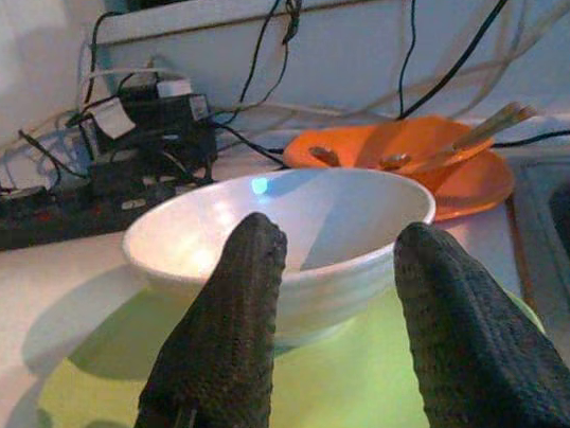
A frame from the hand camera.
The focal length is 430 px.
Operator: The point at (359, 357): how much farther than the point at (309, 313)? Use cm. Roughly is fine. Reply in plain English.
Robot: The point at (359, 357) sits 4 cm further back.
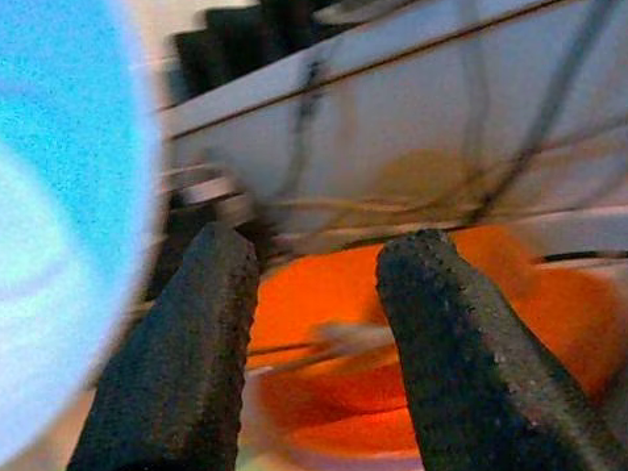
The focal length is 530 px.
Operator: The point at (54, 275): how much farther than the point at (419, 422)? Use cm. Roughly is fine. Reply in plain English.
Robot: The point at (54, 275) sits 8 cm further back.
